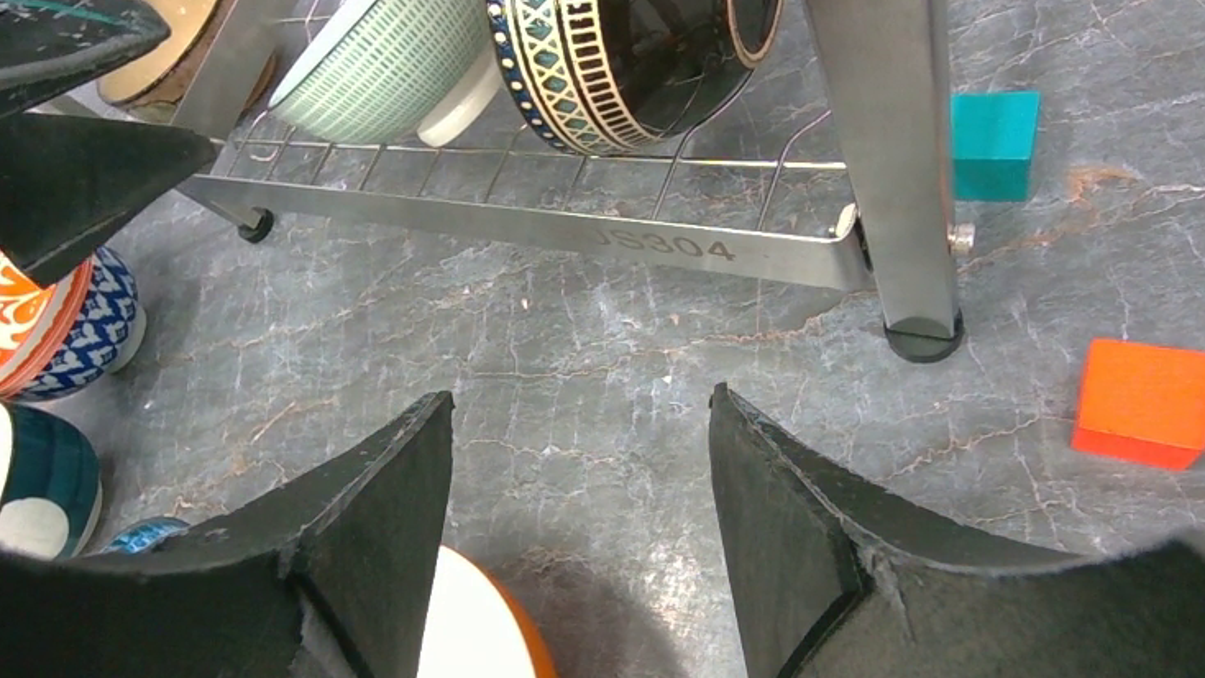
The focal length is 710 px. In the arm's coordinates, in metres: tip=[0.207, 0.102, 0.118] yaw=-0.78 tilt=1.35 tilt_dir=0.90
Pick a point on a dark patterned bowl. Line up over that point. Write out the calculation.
Dark patterned bowl: pixel (632, 10)
Where the gripper would land: (738, 499)
Error right in the picture ≈ 0.016 m (measured in the arm's xy plane; from this camera angle, the point appears left of the landing spot)
Error up in the picture ≈ 0.107 m
Picture right, in the arm's axes = (cos(yaw), sin(yaw)) = (cos(-0.78), sin(-0.78)) = (0.711, -0.703)
Picture up, in the arm's axes = (-sin(yaw), cos(yaw)) = (0.703, 0.711)
Move = error right × picture right + error up × picture up = 0.016 × (0.711, -0.703) + 0.107 × (0.703, 0.711) = (0.087, 0.065) m
New position = tip + move = (0.207, 0.102) + (0.087, 0.065) = (0.294, 0.167) m
Length of the move = √(0.087² + 0.065²) = 0.109 m
Lined up already (within 0.02 m)? 0.109 ≥ 0.02, so no
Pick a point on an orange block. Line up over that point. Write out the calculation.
Orange block: pixel (1150, 381)
Where the gripper would land: (738, 499)
Error right in the picture ≈ 0.116 m
Error up in the picture ≈ 0.014 m
Picture right, in the arm's axes = (cos(yaw), sin(yaw)) = (cos(-0.78), sin(-0.78)) = (0.711, -0.703)
Picture up, in the arm's axes = (-sin(yaw), cos(yaw)) = (0.703, 0.711)
Move = error right × picture right + error up × picture up = 0.116 × (0.711, -0.703) + 0.014 × (0.703, 0.711) = (0.092, -0.072) m
New position = tip + move = (0.207, 0.102) + (0.092, -0.072) = (0.299, 0.030) m
Length of the move = √(0.092² + (-0.072)²) = 0.117 m
Lined up already (within 0.02 m)? 0.117 ≥ 0.02, so no
